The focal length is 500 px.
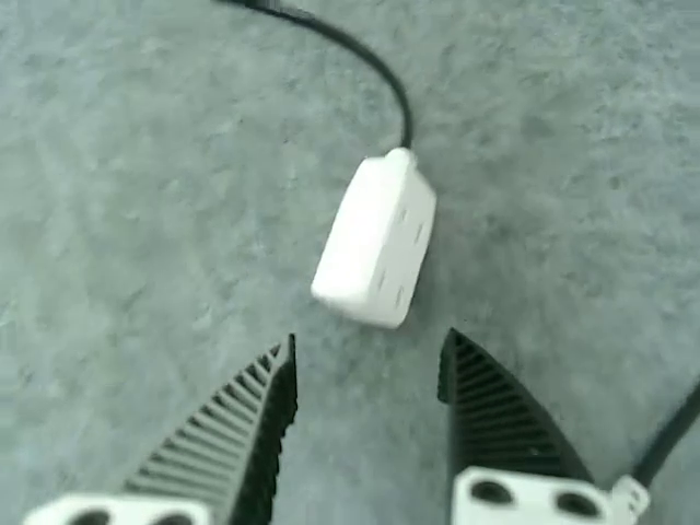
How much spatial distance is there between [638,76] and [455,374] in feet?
0.473

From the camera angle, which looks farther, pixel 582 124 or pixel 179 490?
pixel 582 124

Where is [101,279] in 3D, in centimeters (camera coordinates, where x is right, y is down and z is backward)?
(-8.1, 0.8, -17.1)

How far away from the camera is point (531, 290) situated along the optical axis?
167mm

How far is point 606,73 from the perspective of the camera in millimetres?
183

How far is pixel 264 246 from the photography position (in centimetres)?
17.3

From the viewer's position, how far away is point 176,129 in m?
0.182

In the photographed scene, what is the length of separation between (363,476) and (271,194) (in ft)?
0.323

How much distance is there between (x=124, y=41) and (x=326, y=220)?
0.105m

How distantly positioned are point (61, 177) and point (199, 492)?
0.476 ft

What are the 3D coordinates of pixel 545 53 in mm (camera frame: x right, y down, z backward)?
(76, -75, -185)

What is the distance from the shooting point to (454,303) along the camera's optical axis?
166 millimetres

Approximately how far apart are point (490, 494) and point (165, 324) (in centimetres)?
12.3

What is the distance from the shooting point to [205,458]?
82 mm

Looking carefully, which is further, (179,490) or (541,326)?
(541,326)

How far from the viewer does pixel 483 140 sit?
17.8cm

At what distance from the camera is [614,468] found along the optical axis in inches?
6.11

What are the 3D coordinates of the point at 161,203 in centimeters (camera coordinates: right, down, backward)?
(-6.3, -1.9, -17.6)

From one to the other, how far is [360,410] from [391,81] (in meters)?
0.117

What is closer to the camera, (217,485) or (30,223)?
(217,485)

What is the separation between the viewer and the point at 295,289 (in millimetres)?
169
